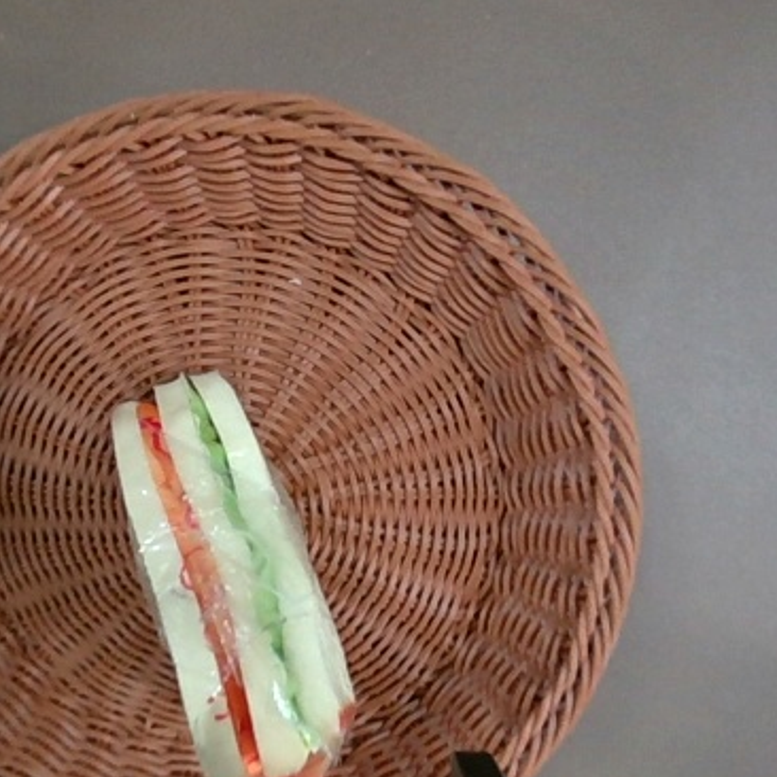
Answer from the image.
Query: Would the wrapped sandwich have to move rightward in the picture to reach its centre?
Result: yes
Query: Would turning the camera to the right make the wrapped sandwich drift toward the edge of the frame?
Result: yes
